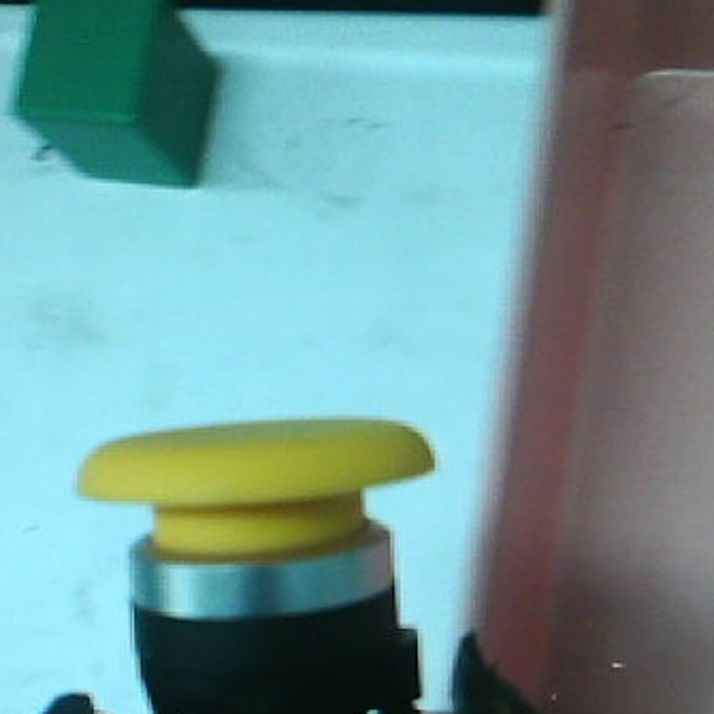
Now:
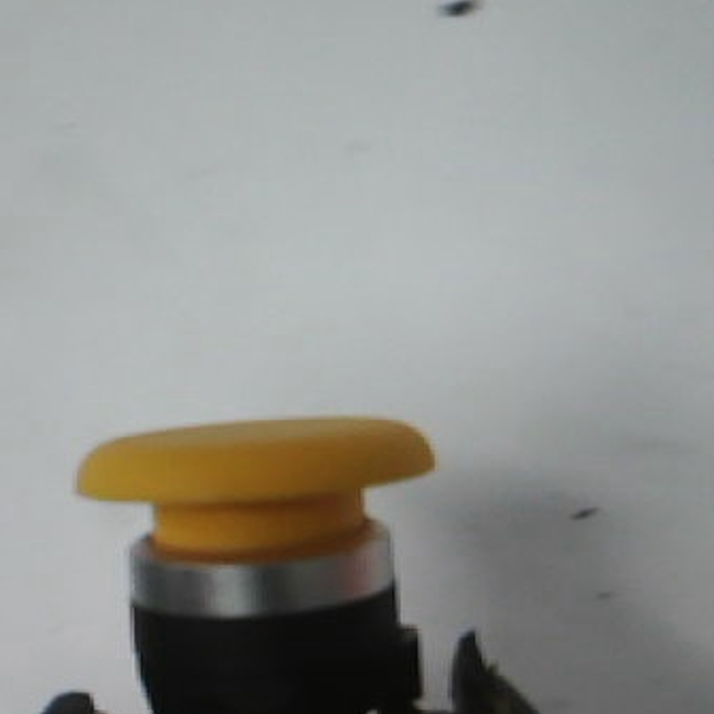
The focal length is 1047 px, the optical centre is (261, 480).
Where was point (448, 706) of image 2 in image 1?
on the gripper
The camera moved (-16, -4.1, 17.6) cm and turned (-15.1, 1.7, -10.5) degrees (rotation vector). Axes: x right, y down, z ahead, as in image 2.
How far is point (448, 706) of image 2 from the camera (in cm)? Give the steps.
In image 1: it moves with the camera, so can't triangulate
Depth by eye ≈ 10.5 cm
